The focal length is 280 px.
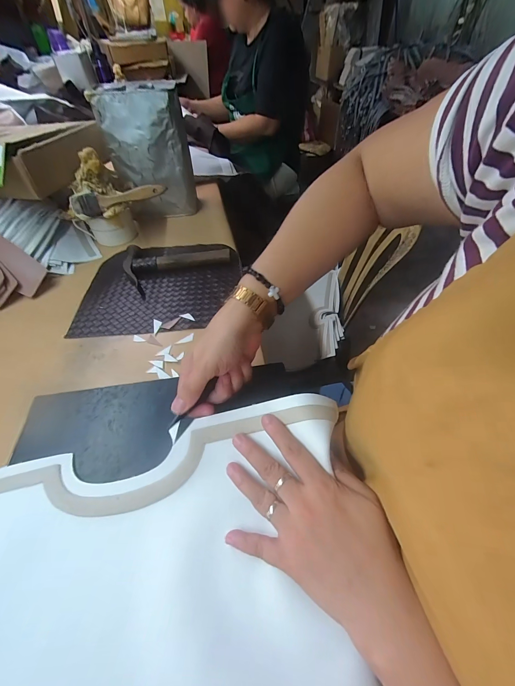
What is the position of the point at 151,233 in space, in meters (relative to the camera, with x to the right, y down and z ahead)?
(-0.248, -0.256, 0.666)

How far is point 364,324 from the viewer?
57.50 inches

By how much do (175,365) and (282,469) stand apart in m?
0.21

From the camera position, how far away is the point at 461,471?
0.15 meters

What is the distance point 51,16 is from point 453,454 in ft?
6.28

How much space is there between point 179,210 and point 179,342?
38.9 centimetres

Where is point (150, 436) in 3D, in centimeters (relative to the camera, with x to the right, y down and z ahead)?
(-11.2, 9.8, 29.8)

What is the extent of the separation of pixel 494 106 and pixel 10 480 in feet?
1.53

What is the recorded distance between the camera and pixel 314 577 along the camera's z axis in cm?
20.3

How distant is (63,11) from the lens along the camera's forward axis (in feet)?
3.76

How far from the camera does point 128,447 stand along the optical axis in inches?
11.57

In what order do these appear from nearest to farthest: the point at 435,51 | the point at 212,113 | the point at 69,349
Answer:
the point at 69,349 < the point at 212,113 < the point at 435,51

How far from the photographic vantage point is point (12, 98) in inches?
34.73

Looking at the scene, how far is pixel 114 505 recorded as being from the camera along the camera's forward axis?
0.26 m

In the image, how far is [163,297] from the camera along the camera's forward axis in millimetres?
479

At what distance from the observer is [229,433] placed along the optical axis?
282 millimetres

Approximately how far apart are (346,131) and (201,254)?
2321mm

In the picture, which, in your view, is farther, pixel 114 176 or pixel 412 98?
pixel 412 98

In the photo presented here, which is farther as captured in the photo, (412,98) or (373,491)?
(412,98)

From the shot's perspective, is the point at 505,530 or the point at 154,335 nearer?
the point at 505,530

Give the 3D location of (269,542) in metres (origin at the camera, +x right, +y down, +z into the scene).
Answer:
(0.009, 0.157, 0.224)

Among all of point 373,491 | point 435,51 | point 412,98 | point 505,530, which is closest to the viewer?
point 505,530

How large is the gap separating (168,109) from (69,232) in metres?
0.30
